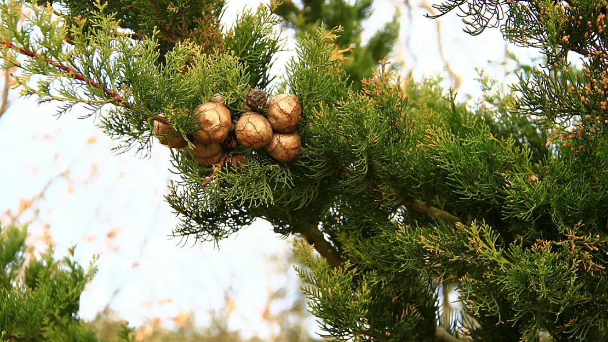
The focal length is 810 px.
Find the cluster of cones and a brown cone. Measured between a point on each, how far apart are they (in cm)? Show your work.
Cluster of cones: pixel (244, 132), depth ~ 57.5 cm
Brown cone: pixel (213, 122), depth ~ 56.6 cm
Difference in the image plane ~ 2.2 cm
Depth difference = 57.5 - 56.6 = 0.9 cm
Distance = sqrt(difference in the image plane**2 + depth difference**2) = sqrt(2.2**2 + 0.9**2) = 2.4 cm
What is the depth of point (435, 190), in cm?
65.8
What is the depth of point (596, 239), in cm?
60.0
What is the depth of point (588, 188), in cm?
61.5
